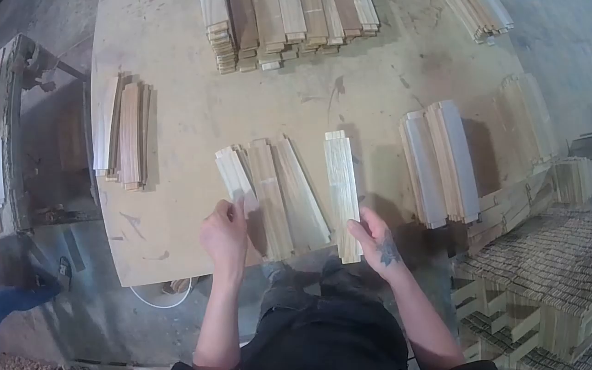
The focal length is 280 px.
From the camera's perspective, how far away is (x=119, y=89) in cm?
53.1

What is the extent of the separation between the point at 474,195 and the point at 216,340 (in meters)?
0.532

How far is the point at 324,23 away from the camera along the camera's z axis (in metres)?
0.532

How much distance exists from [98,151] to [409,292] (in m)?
0.684

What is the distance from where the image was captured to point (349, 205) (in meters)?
0.493

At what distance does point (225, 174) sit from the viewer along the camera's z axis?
55.1 centimetres

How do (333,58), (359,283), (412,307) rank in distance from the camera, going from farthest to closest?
(359,283), (333,58), (412,307)

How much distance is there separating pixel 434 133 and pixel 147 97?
63.2 centimetres

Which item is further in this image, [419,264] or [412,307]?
[419,264]

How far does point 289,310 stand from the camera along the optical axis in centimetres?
59.2

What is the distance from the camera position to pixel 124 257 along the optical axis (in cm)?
54.3

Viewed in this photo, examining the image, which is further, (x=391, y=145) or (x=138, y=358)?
(x=138, y=358)

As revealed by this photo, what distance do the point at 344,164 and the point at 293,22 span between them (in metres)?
0.312

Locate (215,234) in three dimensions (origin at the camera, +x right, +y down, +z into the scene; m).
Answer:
(-0.130, 0.079, 0.439)

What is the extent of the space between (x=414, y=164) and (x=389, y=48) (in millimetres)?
291

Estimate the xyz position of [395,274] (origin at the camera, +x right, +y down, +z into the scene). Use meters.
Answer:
(0.162, 0.147, 0.427)

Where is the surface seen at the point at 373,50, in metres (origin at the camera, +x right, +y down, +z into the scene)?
(0.182, -0.315, 0.594)

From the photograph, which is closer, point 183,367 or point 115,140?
point 183,367

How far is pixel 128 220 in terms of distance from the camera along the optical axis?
0.551 m

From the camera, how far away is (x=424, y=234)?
1.354 m

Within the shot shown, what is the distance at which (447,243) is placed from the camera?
1.316 metres

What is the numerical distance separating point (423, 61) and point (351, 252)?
0.486 metres

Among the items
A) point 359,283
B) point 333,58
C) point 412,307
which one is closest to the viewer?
point 412,307
